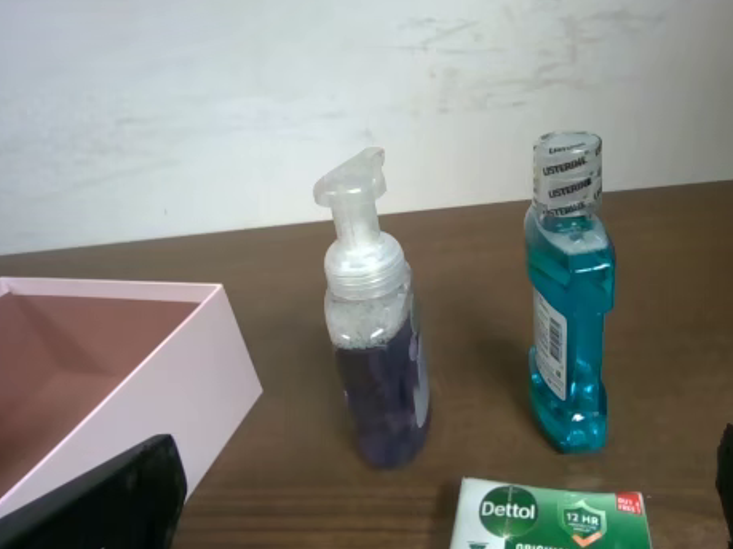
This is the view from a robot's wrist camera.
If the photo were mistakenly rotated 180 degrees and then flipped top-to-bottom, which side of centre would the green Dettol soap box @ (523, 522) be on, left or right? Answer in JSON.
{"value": "left"}
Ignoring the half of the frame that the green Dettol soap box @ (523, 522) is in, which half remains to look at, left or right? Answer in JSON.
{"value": "left"}
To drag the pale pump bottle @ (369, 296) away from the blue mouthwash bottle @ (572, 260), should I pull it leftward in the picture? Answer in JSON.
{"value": "yes"}
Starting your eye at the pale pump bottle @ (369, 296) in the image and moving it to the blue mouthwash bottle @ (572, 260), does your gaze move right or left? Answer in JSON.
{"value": "right"}
